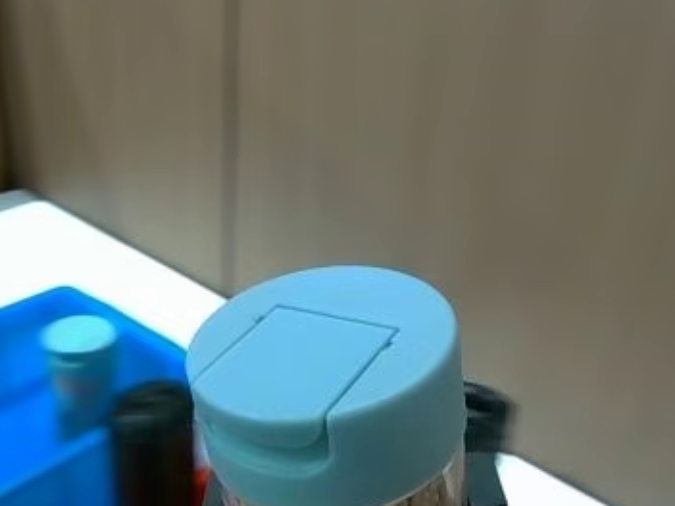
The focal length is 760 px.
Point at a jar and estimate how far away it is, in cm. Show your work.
Pixel: (327, 370)
Opposite edges: (212, 463), (462, 453)
Size in pixels = √((462 - 212)² + (463 - 453)²) = 250 px
True size ≈ 4.1 cm
Depth = focal length × true size / size in pixels = 760 × 4.1 / 250 = 12.5 cm
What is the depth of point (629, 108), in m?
0.445
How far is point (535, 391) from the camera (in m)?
0.548
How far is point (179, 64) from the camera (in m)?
0.692
